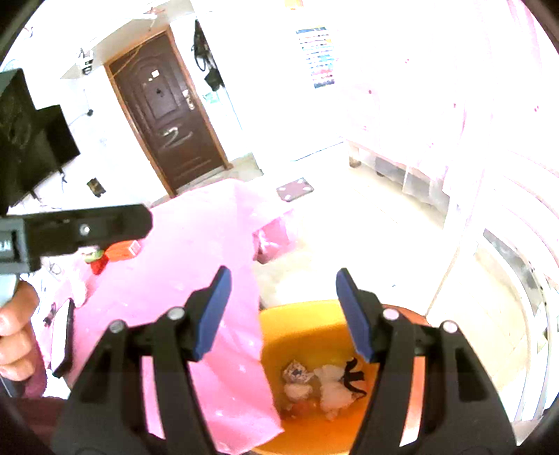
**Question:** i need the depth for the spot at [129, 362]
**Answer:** 0.047 metres.

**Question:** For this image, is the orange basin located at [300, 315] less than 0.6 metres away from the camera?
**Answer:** Yes

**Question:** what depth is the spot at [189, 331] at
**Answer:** 0.064 metres.

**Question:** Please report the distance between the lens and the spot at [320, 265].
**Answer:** Looks like 1.085 metres.

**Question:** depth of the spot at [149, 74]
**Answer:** Close to 1.641 metres.

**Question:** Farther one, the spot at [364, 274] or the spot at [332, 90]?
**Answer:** The spot at [332, 90] is deeper.

